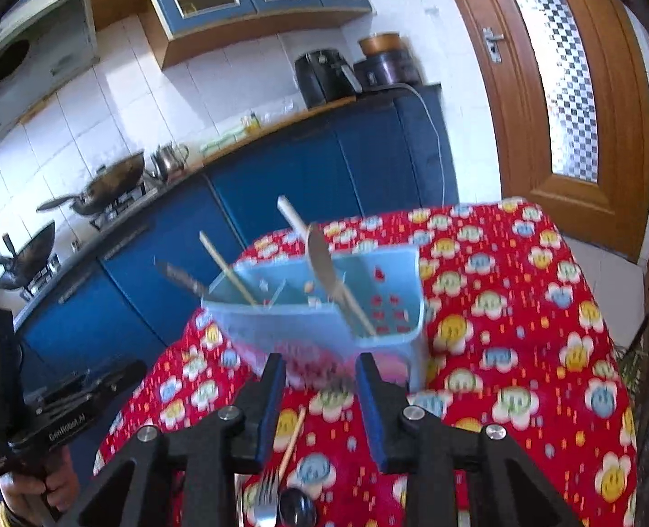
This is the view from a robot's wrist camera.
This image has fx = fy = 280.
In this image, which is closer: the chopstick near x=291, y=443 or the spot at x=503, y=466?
the spot at x=503, y=466
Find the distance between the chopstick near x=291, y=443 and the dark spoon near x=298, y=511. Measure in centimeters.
6.7 cm
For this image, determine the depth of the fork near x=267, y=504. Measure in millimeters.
154 mm
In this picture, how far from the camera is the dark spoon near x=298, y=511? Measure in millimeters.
140 mm
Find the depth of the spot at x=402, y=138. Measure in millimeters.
1120 mm
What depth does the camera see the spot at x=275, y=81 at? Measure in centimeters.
120.1 cm
